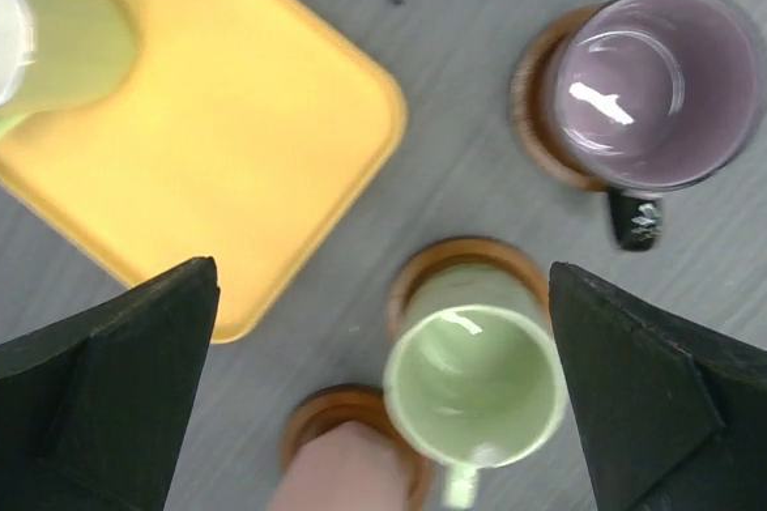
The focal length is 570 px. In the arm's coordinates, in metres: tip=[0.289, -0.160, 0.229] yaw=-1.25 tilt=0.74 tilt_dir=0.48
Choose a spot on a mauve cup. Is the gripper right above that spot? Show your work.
Mauve cup: at (646, 99)
Where the gripper would land: (433, 182)
Offset right in the image ≈ 0.124 m
Offset up in the image ≈ 0.052 m
Image right, in the arm's axes = (cos(yaw), sin(yaw)) = (cos(-1.25), sin(-1.25)) = (0.315, -0.949)
Image up, in the arm's axes = (-sin(yaw), cos(yaw)) = (0.949, 0.315)
Move = offset right × image right + offset up × image up = 0.124 × (0.315, -0.949) + 0.052 × (0.949, 0.315) = (0.088, -0.101) m
New position = tip + move = (0.289, -0.160) + (0.088, -0.101) = (0.377, -0.261) m
Distance to move = √(0.088² + (-0.101)²) = 0.134 m
Lined up (within 0.02 m)? 0.134 ≥ 0.02, so no
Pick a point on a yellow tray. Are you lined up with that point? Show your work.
Yellow tray: at (216, 165)
Where the gripper would land: (433, 182)
Offset right in the image ≈ -0.144 m
Offset up in the image ≈ 0.010 m
Image right, in the arm's axes = (cos(yaw), sin(yaw)) = (cos(-1.25), sin(-1.25)) = (0.315, -0.949)
Image up, in the arm's axes = (-sin(yaw), cos(yaw)) = (0.949, 0.315)
Move = offset right × image right + offset up × image up = -0.144 × (0.315, -0.949) + 0.010 × (0.949, 0.315) = (-0.036, 0.140) m
New position = tip + move = (0.289, -0.160) + (-0.036, 0.140) = (0.253, -0.020) m
Distance to move = √((-0.036)² + 0.140²) = 0.145 m
Lined up (within 0.02 m)? 0.145 ≥ 0.02, so no
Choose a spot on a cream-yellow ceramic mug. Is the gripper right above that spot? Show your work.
Cream-yellow ceramic mug: at (4, 43)
Where the gripper would land: (433, 182)
Offset right in the image ≈ -0.222 m
Offset up in the image ≈ 0.080 m
Image right, in the arm's axes = (cos(yaw), sin(yaw)) = (cos(-1.25), sin(-1.25)) = (0.315, -0.949)
Image up, in the arm's axes = (-sin(yaw), cos(yaw)) = (0.949, 0.315)
Move = offset right × image right + offset up × image up = -0.222 × (0.315, -0.949) + 0.080 × (0.949, 0.315) = (0.006, 0.236) m
New position = tip + move = (0.289, -0.160) + (0.006, 0.236) = (0.295, 0.076) m
Distance to move = √(0.006² + 0.236²) = 0.236 m
Lined up (within 0.02 m)? 0.236 ≥ 0.02, so no
